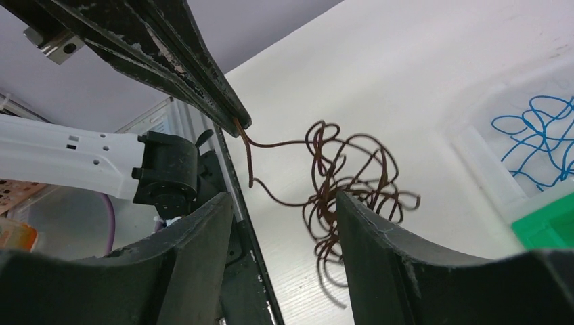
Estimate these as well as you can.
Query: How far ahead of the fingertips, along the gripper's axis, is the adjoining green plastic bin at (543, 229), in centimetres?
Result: roughly 3.2 centimetres
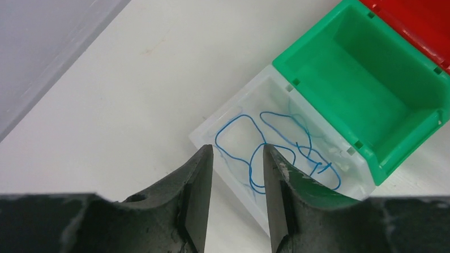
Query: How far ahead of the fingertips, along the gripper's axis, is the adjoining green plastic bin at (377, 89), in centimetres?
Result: roughly 15.3 centimetres
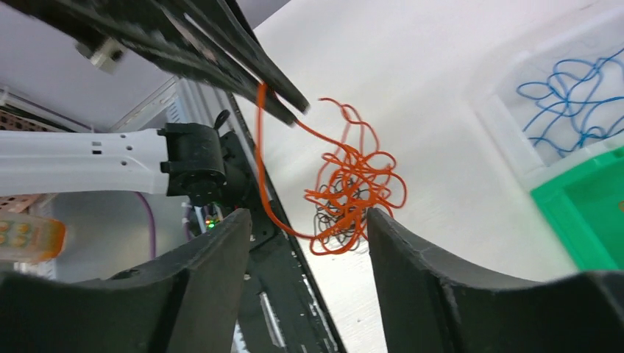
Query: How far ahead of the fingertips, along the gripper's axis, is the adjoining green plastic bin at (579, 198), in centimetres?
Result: roughly 10.0 centimetres
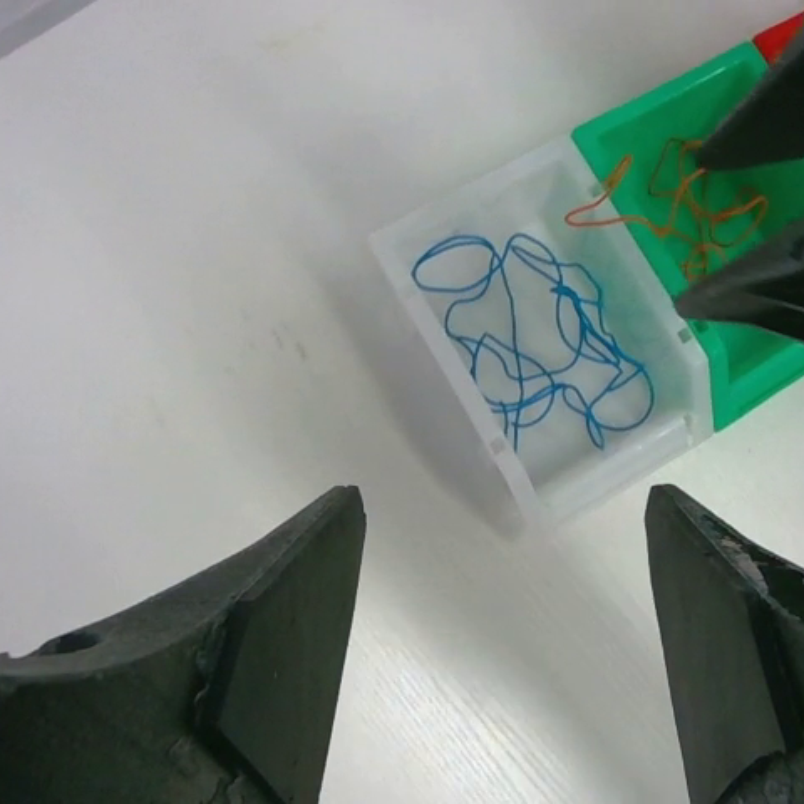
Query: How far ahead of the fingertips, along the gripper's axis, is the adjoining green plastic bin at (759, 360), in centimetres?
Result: roughly 19.9 centimetres
